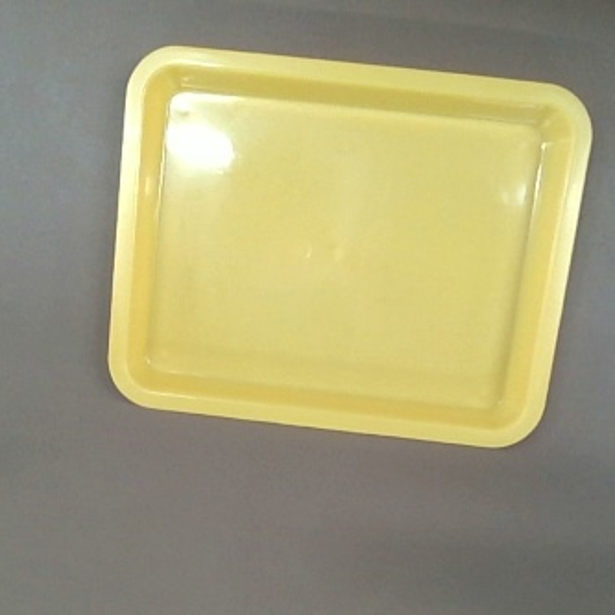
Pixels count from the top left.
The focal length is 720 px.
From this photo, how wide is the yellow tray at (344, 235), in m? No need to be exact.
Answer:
About 0.33 m
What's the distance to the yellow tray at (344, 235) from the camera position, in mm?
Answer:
About 550 mm
